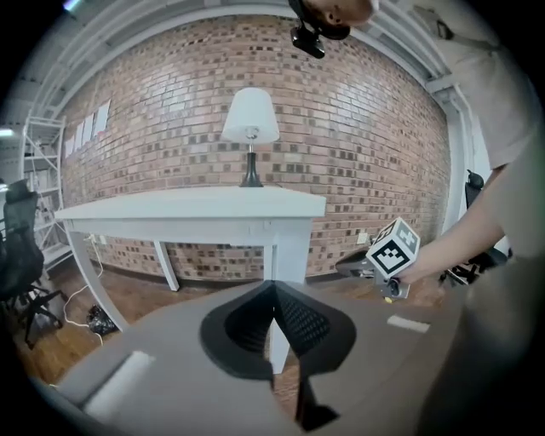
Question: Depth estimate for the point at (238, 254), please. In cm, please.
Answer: 84.2 cm or so.

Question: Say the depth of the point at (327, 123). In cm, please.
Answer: About 67.5 cm.

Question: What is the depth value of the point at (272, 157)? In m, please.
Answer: That's 0.707 m.

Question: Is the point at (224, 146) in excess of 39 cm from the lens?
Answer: Yep.

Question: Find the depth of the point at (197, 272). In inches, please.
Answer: I'd say 33.5 in.

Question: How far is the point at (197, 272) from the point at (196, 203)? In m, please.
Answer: My estimate is 0.950 m.

